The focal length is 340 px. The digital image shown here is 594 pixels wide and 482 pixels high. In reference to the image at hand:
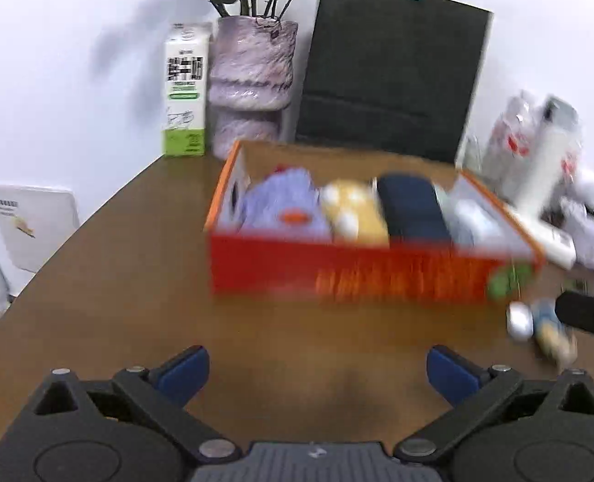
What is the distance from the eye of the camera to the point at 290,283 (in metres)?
0.283

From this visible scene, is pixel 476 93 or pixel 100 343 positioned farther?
pixel 476 93

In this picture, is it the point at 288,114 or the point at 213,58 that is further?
the point at 288,114

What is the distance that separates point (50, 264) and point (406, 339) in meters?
0.365

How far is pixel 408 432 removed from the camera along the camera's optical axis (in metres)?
0.198

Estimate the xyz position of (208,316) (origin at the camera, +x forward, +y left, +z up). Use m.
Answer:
(0.272, 0.074, -0.061)

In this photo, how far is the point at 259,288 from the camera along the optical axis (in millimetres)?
286

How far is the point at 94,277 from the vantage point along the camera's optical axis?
11.55 inches

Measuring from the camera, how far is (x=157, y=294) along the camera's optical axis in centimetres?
28.5

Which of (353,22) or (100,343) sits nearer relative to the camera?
(100,343)

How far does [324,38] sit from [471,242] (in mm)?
343

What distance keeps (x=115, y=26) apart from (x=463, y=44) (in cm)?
65.0

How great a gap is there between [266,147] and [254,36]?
172 millimetres

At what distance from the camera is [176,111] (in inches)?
20.51

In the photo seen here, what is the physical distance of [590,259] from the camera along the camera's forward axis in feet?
1.353

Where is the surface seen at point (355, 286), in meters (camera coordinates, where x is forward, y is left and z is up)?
(0.287, -0.050, -0.038)

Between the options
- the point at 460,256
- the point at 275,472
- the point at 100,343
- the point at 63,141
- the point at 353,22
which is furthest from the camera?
the point at 63,141

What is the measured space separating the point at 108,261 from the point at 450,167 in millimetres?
462

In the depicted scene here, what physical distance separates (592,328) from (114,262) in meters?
0.379

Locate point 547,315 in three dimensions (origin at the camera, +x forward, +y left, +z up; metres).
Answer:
(0.284, -0.263, -0.075)

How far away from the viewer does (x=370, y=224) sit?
32.9cm

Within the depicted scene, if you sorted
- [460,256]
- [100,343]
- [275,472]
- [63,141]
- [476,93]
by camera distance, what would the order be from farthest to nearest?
[63,141], [476,93], [460,256], [100,343], [275,472]

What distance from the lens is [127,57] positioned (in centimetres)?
57.0
